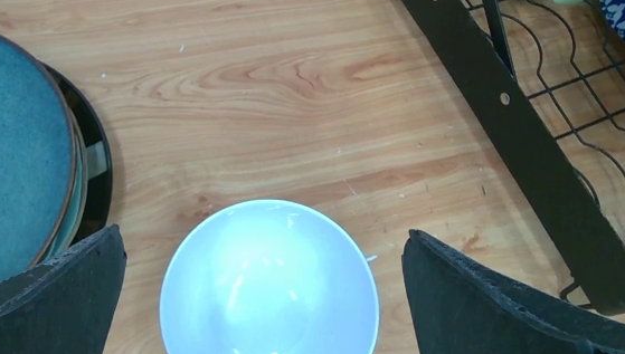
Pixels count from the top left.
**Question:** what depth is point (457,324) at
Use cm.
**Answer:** Roughly 11.0 centimeters from the viewpoint.

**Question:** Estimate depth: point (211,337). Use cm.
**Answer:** 26.9 centimeters or so.

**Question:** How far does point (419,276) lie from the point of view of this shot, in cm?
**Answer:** 13.5 centimeters or so.

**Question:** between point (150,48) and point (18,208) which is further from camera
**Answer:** point (150,48)

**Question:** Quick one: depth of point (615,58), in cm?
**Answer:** Its depth is about 45.1 centimeters.

